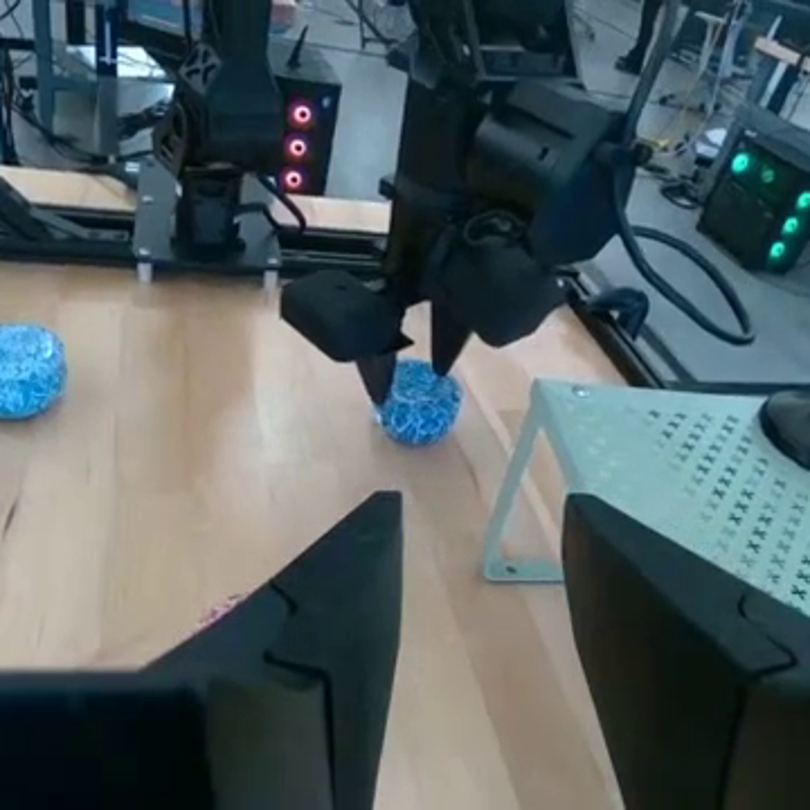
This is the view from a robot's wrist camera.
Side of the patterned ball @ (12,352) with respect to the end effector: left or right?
left
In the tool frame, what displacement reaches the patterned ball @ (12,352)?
267 millimetres to the left, 76 millimetres down and 339 millimetres forward
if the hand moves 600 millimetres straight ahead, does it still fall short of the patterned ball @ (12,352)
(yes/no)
no
